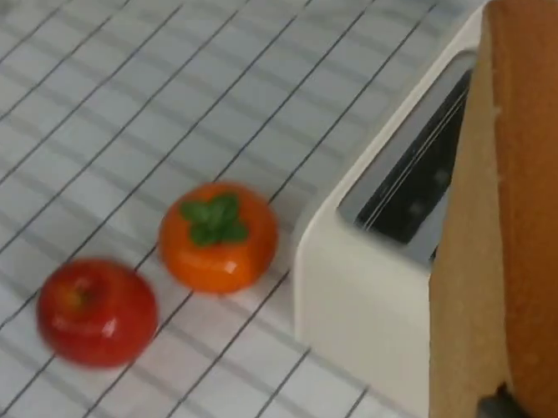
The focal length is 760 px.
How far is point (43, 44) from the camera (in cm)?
70.3
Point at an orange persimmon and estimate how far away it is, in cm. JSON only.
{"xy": [218, 238], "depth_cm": 51.7}
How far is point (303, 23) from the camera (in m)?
0.68
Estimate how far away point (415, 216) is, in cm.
39.3
